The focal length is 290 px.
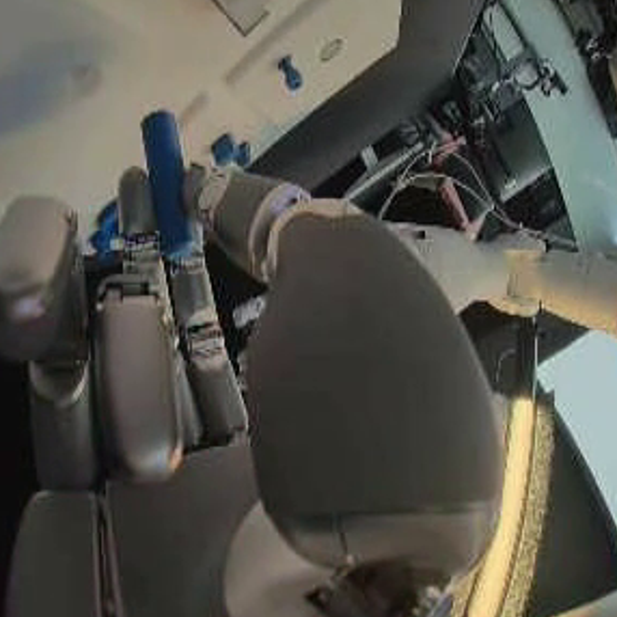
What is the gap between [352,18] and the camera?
0.19m

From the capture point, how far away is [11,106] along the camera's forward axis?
0.07m

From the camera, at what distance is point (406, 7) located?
0.712ft

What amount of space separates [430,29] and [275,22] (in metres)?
0.26

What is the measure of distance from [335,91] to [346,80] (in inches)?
0.65

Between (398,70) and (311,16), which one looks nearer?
(311,16)

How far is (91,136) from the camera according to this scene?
0.13m

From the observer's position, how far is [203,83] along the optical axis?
0.16 metres

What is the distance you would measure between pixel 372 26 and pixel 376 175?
1.35m

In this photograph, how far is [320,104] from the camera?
1.008ft

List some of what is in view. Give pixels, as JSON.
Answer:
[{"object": "blue peg", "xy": [162, 169]}]

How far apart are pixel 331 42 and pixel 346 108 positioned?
18.1 centimetres

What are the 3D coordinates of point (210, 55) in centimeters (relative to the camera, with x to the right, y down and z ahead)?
(-5.7, -12.7, 14.4)

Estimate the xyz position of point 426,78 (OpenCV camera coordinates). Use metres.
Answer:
(0.230, -0.325, 0.444)

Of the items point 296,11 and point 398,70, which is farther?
point 398,70

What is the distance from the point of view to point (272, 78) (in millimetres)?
203

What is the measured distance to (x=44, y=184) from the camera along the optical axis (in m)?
0.13

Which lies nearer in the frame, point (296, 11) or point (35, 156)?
point (35, 156)
